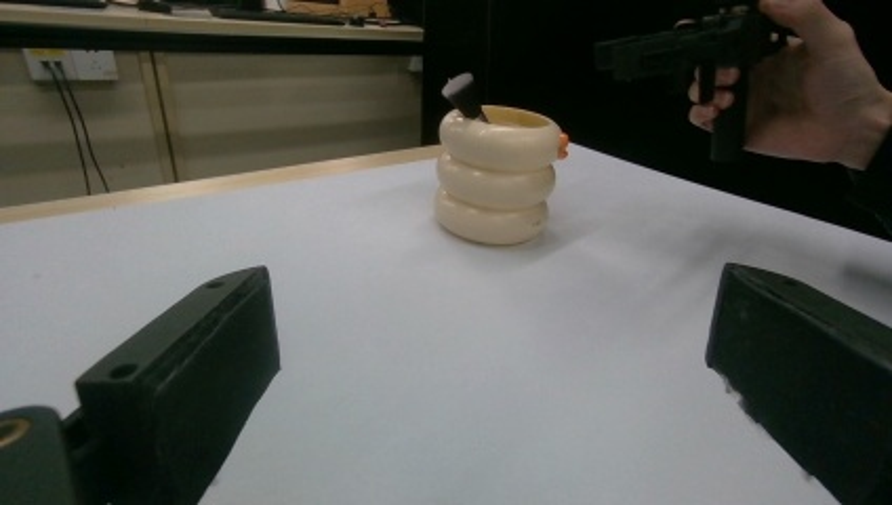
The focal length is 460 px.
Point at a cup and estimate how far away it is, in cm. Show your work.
Position in the image: (503, 152)
Opposite edges: (439, 168), (554, 182)
Size in the image = sqrt((554 - 439)^2 + (182 - 168)^2) = 116 px
Real size: about 9.5 cm
Depth = focal length * real size / size in the image = 460 * 9.5 / 116 = 37.7 cm
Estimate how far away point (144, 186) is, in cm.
135.2
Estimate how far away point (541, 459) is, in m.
0.20
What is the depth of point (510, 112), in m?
0.41
